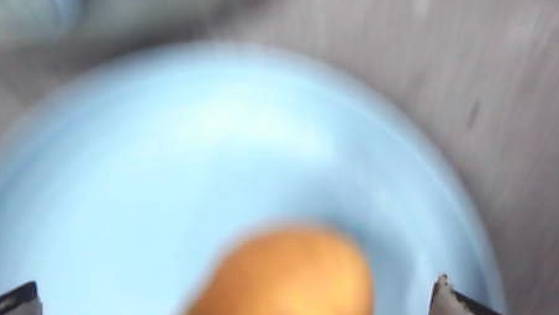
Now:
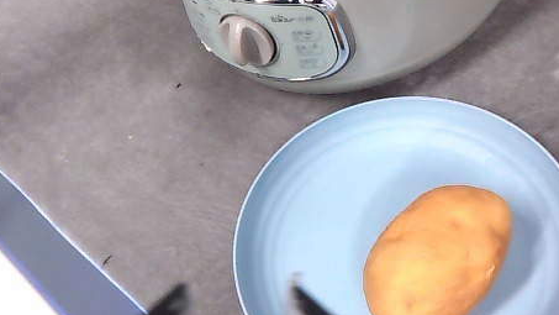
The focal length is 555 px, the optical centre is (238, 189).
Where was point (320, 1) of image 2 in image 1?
out of view
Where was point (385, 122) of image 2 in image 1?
[170, 99]
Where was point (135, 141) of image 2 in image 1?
out of view
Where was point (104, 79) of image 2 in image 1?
out of view
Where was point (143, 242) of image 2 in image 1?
out of view
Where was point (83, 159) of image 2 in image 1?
out of view
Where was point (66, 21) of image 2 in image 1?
out of view
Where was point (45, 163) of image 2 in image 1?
out of view
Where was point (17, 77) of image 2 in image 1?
out of view
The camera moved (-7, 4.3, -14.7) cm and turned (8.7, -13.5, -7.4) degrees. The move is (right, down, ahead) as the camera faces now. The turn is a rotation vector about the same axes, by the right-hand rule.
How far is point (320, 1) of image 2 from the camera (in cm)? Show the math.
In image 1: out of view, so can't triangulate
Estimated depth ≈ 31.2 cm
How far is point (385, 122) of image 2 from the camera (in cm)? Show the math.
In image 1: (170, 99)
Lens distortion: small
With the camera's turn undone = (170, 99) rotated by (-8.7, 13.5, 7.4) degrees = (308, 185)
Shift in x = 308 - 385 = -77 px
Pixels from centre = 308 - 238 = 70 px
Depth = (focal length × move right - pixels from centre × move ahead) / shift = (555 × (-7) - 70 × (-14.7)) / (-77) = (-3885 - (-1029)) / (-77) = -2856 / (-77) = 37.1 cm
